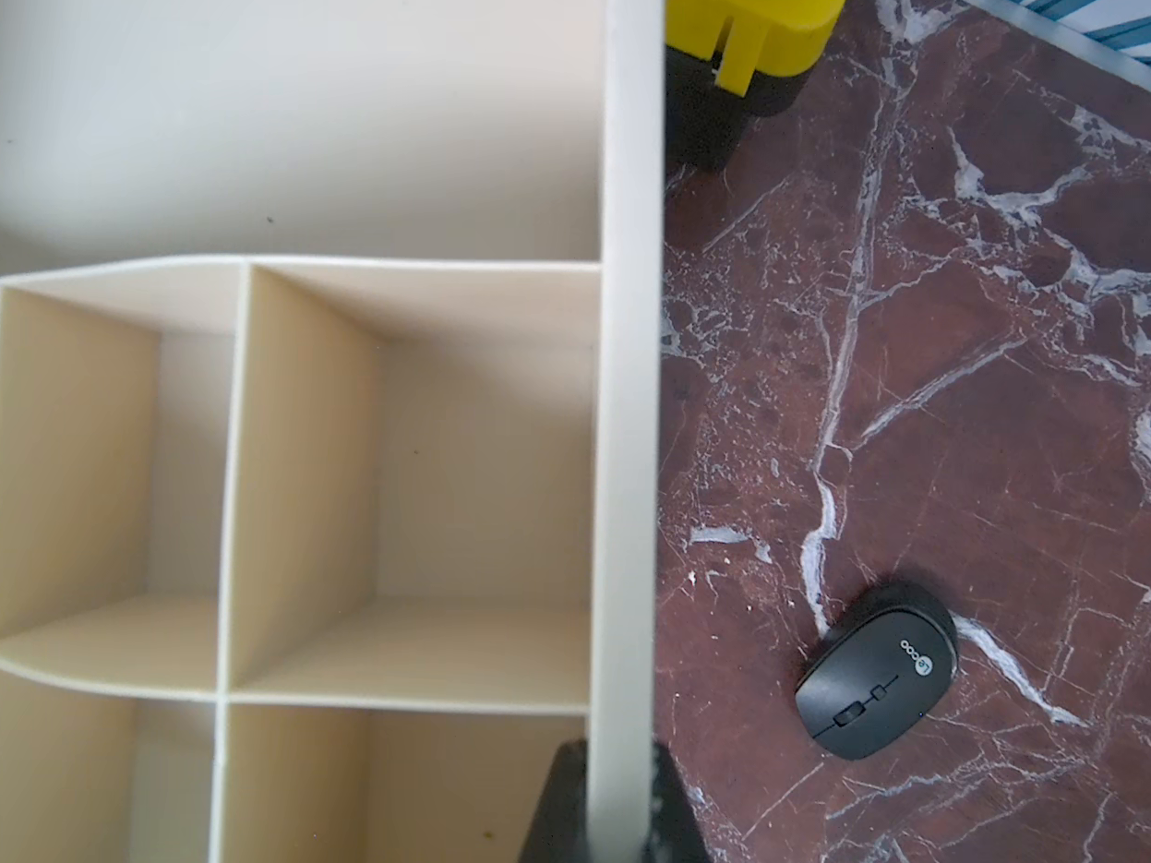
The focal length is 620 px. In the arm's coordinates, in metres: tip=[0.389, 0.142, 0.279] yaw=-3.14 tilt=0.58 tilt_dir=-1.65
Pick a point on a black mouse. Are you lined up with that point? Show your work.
Black mouse: pixel (877, 670)
Spot straight below the gripper: (585, 567)
Error right in the picture ≈ 0.158 m
Error up in the picture ≈ -0.046 m
Picture right, in the arm's axes = (cos(yaw), sin(yaw)) = (cos(-3.14), sin(-3.14)) = (-1.000, -0.002)
Picture up, in the arm's axes = (-sin(yaw), cos(yaw)) = (0.002, -1.000)
Move = error right * picture right + error up * picture up = 0.158 * (-1.000, -0.002) + (-0.046) * (0.002, -1.000) = (-0.158, 0.046) m
New position = tip + move = (0.389, 0.142) + (-0.158, 0.046) = (0.231, 0.188) m
Distance to move = sqrt((-0.158)^2 + 0.046^2) = 0.165 m
Lined up (within 0.02 m)? 0.165 >= 0.02, so no
